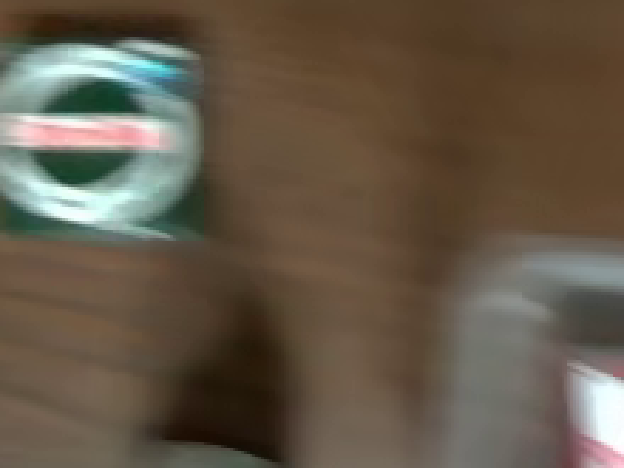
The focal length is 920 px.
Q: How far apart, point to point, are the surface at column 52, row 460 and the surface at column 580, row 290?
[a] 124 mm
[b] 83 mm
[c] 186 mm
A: c
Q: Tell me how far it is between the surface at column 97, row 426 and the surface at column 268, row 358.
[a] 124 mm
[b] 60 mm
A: b
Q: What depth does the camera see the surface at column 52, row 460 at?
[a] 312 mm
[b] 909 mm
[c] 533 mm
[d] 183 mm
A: a
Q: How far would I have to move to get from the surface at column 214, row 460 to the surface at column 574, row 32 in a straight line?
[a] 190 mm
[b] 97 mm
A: a
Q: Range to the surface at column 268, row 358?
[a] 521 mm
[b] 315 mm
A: b
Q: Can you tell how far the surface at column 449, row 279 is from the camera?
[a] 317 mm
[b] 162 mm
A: a
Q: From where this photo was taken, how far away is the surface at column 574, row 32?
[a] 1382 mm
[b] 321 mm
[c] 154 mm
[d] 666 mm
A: b
